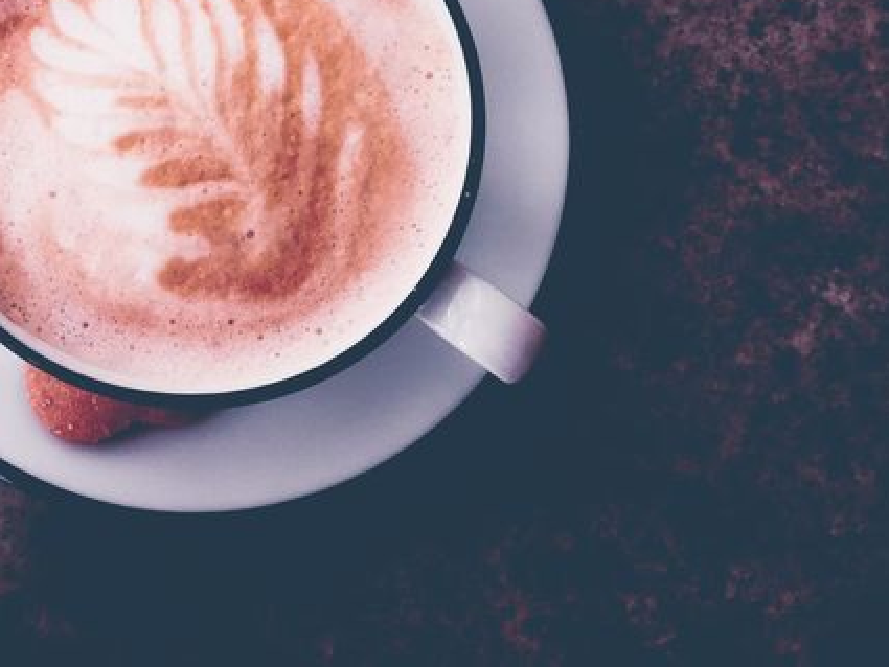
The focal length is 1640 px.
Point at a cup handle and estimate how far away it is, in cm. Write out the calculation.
Position in the image: (484, 325)
Opposite edges: (436, 287), (534, 362)
Span in the image = √((534 − 436)² + (362 − 287)²) = 123 px
Physical span ≈ 2.0 cm
Depth = focal length × physical span / span in the image = 1640 × 2.0 / 123 = 26.7 cm
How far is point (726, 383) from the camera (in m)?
0.327
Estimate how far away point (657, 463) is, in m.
0.327
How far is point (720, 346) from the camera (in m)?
0.326
